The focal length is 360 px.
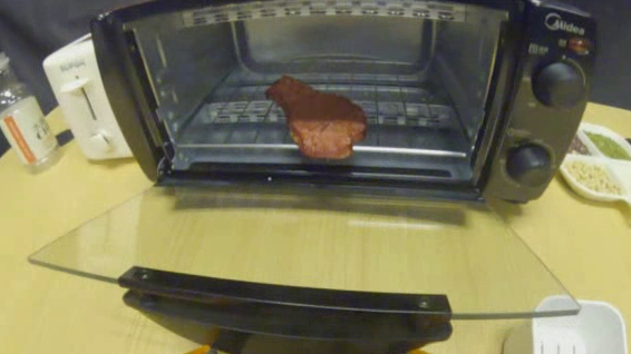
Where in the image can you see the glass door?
(300, 259)

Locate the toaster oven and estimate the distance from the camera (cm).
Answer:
(345, 86), 38.2 cm

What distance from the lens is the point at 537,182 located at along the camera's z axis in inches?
9.10

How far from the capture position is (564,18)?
155 millimetres

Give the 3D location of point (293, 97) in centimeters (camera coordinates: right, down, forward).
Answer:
(-1.9, -8.1, 30.9)

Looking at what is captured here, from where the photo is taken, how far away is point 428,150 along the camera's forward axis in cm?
26.8

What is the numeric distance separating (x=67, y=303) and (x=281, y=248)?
18.3 centimetres

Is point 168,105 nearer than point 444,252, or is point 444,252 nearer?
point 444,252

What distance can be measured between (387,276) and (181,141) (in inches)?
8.12

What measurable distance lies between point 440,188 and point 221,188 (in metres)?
0.17

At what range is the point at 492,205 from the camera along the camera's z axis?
28.8 centimetres

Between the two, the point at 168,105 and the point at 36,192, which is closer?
the point at 168,105

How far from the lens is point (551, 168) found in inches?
8.95

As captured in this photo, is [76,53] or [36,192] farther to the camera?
[36,192]

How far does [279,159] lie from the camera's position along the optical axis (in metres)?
0.29

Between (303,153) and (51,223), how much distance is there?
0.28m

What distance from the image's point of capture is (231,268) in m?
0.25

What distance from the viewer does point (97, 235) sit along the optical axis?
28.0cm

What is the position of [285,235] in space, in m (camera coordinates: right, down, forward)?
(-0.023, 0.051, 0.273)
